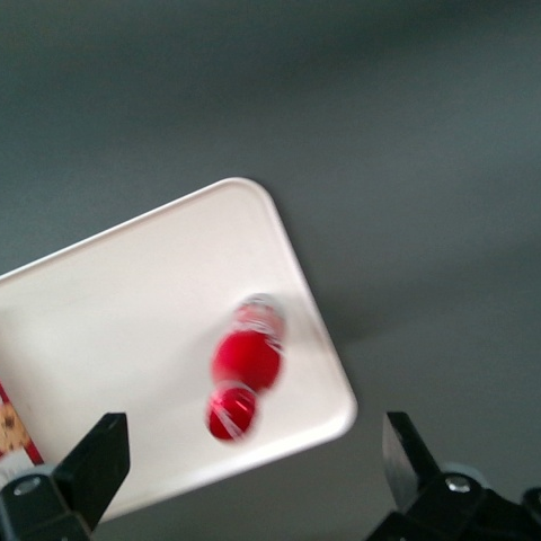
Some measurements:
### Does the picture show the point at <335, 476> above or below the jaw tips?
below

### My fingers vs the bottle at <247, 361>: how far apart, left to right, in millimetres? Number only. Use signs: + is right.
-11

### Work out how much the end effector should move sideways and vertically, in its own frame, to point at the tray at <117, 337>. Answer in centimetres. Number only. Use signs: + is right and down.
-14.7, 4.4

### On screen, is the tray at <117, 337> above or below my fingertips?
above

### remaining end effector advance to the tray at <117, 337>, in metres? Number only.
0.258

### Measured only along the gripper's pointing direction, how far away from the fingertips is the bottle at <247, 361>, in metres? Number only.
0.119

